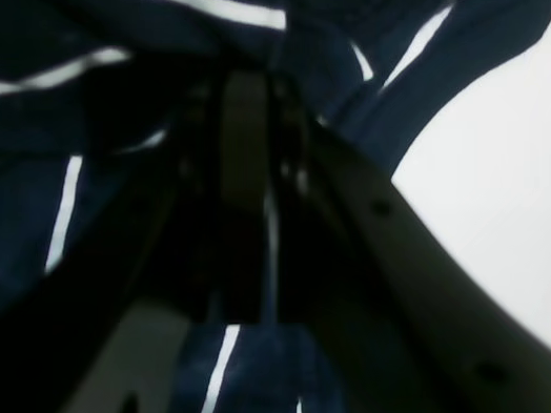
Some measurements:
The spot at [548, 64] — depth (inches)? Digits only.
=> 6
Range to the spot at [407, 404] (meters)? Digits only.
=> 0.07
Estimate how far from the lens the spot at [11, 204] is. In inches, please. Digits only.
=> 6
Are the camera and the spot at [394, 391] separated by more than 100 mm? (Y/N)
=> N
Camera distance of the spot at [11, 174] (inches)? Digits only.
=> 6
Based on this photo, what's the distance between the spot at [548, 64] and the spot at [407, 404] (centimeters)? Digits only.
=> 13
